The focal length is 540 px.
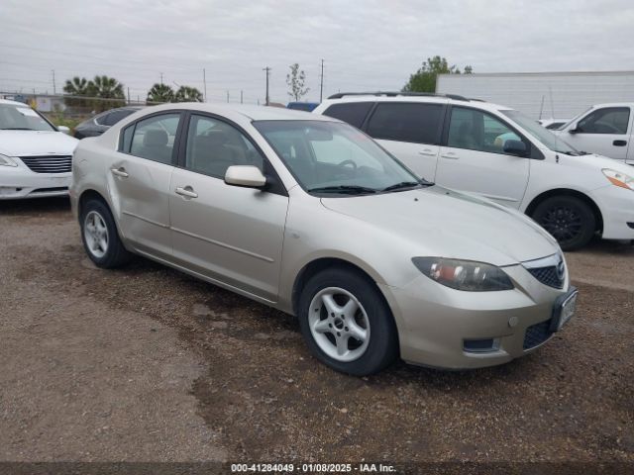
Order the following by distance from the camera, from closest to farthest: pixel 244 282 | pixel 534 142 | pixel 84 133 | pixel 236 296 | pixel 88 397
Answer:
pixel 88 397, pixel 244 282, pixel 236 296, pixel 534 142, pixel 84 133

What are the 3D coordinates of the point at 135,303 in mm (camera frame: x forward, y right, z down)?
(4305, -1462, 530)

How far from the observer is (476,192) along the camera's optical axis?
21.7 feet

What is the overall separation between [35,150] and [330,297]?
6004 millimetres

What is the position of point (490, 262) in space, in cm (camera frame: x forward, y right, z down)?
(289, 94, 14)

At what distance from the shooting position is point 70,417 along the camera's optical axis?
9.02ft

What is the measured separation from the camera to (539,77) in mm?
20047

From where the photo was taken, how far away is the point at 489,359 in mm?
2920

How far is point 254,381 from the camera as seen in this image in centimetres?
316

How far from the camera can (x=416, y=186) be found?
4.08 metres

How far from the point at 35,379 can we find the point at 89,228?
226 cm

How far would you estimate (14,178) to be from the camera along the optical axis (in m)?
7.12

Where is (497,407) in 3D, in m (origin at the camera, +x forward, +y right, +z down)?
(2.99, 1.01, 0.95)

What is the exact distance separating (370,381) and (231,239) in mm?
1353

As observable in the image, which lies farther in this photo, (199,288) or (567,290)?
(199,288)

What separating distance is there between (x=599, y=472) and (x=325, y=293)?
164cm

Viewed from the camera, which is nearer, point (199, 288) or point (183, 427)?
point (183, 427)

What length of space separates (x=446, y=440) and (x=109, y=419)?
171 cm

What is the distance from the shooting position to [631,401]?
308 centimetres

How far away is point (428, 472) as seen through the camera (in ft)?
8.04

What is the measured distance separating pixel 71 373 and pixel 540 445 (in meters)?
2.62

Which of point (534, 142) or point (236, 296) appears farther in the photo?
point (534, 142)

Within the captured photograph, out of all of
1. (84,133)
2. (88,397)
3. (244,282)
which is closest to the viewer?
(88,397)
